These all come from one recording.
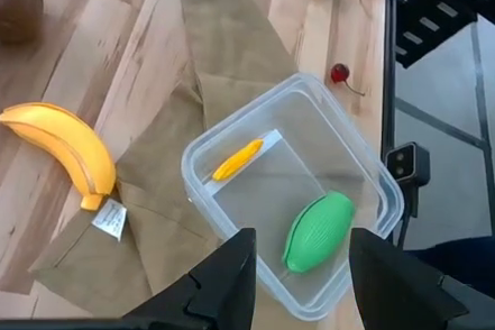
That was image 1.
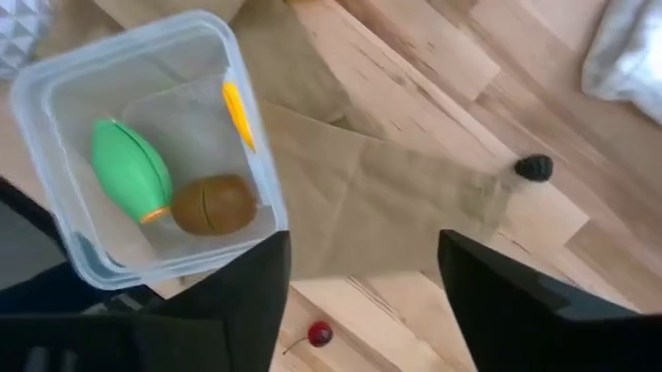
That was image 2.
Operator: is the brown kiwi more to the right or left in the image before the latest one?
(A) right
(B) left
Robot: (B) left
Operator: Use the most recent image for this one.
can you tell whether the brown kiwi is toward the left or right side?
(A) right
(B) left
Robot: (B) left
